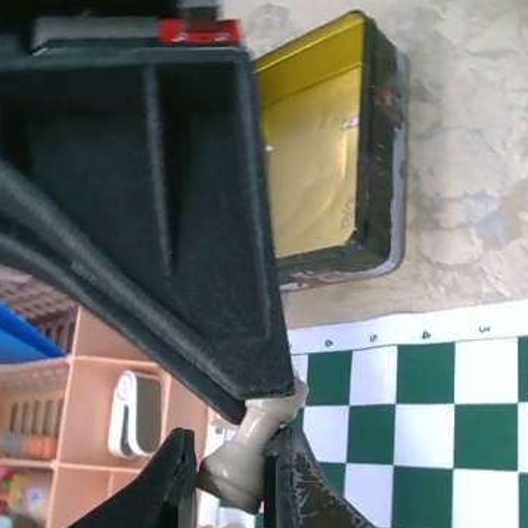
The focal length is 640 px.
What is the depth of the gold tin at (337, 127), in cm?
45.0
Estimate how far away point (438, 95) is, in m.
0.425
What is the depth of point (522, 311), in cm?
35.3
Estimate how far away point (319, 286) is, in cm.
45.3
